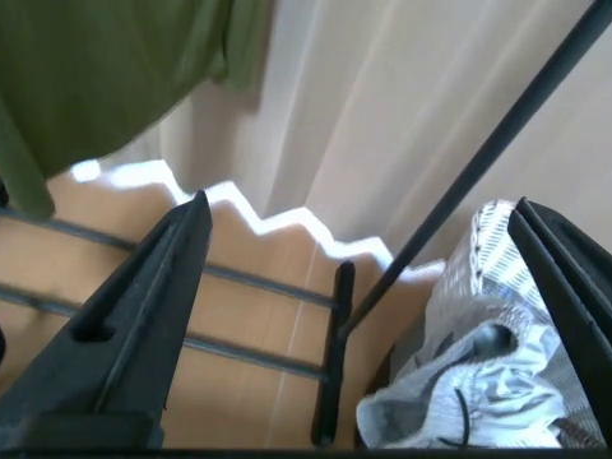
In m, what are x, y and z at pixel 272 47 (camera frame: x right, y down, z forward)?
(-0.054, -0.294, 0.672)

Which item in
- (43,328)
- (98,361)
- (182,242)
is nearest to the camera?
(98,361)

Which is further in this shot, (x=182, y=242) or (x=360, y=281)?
(x=360, y=281)

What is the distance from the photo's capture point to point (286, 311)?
0.839 metres

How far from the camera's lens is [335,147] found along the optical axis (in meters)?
0.829

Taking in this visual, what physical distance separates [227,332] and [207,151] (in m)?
0.370

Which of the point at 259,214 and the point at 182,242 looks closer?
the point at 182,242

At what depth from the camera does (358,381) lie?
0.799 meters

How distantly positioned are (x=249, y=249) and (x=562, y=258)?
2.598ft

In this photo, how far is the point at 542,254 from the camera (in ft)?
0.427

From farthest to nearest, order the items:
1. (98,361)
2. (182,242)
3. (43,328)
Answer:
(43,328)
(182,242)
(98,361)

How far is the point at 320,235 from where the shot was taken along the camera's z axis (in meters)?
0.953

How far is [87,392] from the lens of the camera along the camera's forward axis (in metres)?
0.085

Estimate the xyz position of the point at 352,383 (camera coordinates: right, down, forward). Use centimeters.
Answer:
(9.0, 29.8, 79.5)

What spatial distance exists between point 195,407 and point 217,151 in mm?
495

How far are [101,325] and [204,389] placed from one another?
2.250ft

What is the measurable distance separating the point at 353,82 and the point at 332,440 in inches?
24.55

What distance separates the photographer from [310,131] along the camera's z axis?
2.623ft

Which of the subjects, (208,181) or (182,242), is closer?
(182,242)

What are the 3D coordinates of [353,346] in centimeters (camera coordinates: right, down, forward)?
(9.7, 23.6, 83.3)

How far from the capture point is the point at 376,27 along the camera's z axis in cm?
61.8

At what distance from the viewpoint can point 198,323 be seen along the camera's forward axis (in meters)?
0.790

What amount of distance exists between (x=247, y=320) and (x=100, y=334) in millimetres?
727
